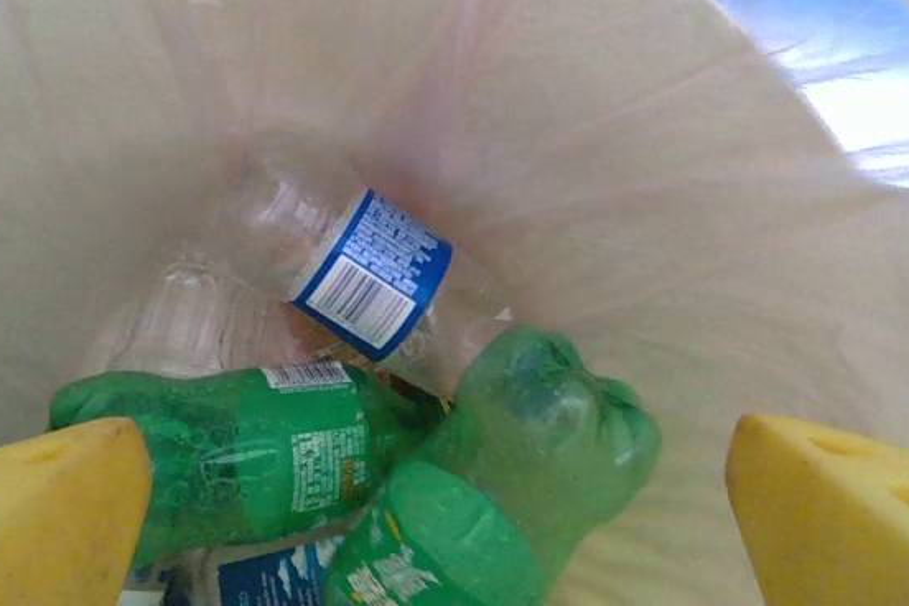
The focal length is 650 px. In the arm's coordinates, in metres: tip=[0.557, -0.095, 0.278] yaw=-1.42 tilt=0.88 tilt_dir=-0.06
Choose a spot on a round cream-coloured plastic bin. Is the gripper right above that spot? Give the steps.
Round cream-coloured plastic bin: at (145, 63)
Going straight down, the gripper lands at: (336, 471)
Error right in the picture ≈ -0.070 m
Error up in the picture ≈ 0.115 m
Picture right, in the arm's axes = (cos(yaw), sin(yaw)) = (cos(-1.42), sin(-1.42)) = (0.150, -0.989)
Picture up, in the arm's axes = (-sin(yaw), cos(yaw)) = (0.989, 0.150)
Move = error right · picture right + error up · picture up = -0.070 · (0.150, -0.989) + 0.115 · (0.989, 0.150) = (0.103, 0.086) m
New position = tip + move = (0.557, -0.095) + (0.103, 0.086) = (0.660, -0.009) m
Distance to move = √(0.103² + 0.086²) = 0.134 m
Lined up (within 0.02 m)? 0.134 ≥ 0.02, so no
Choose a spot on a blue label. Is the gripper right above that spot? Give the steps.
Blue label: at (368, 277)
Going straight down, the gripper lands at: (336, 471)
Error right in the picture ≈ 0.008 m
Error up in the picture ≈ 0.065 m
Picture right, in the arm's axes = (cos(yaw), sin(yaw)) = (cos(-1.42), sin(-1.42)) = (0.150, -0.989)
Picture up, in the arm's axes = (-sin(yaw), cos(yaw)) = (0.989, 0.150)
Move = error right · picture right + error up · picture up = 0.008 · (0.150, -0.989) + 0.065 · (0.989, 0.150) = (0.065, 0.002) m
New position = tip + move = (0.557, -0.095) + (0.065, 0.002) = (0.622, -0.093) m
Distance to move = √(0.065² + 0.002²) = 0.065 m
Lined up (within 0.02 m)? 0.065 ≥ 0.02, so no
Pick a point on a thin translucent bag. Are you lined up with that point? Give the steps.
Thin translucent bag: at (590, 96)
Going straight down, the gripper lands at: (336, 471)
Error right in the picture ≈ 0.058 m
Error up in the picture ≈ 0.098 m
Picture right, in the arm's axes = (cos(yaw), sin(yaw)) = (cos(-1.42), sin(-1.42)) = (0.150, -0.989)
Picture up, in the arm's axes = (-sin(yaw), cos(yaw)) = (0.989, 0.150)
Move = error right · picture right + error up · picture up = 0.058 · (0.150, -0.989) + 0.098 · (0.989, 0.150) = (0.106, -0.043) m
New position = tip + move = (0.557, -0.095) + (0.106, -0.043) = (0.663, -0.138) m
Distance to move = √(0.106² + (-0.043)²) = 0.114 m
Lined up (within 0.02 m)? 0.114 ≥ 0.02, so no
